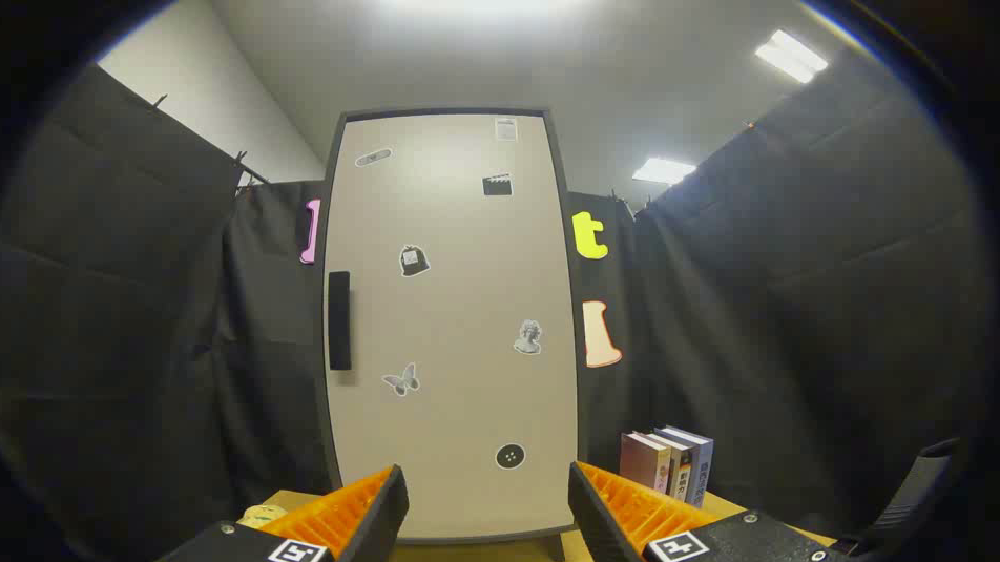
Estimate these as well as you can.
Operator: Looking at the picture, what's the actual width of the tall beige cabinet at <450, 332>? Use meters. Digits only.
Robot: 0.311
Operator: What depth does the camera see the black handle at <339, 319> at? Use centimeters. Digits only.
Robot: 38.4
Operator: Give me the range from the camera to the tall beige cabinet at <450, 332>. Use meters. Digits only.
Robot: 0.406
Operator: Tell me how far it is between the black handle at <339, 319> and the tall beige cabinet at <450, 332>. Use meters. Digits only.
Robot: 0.134
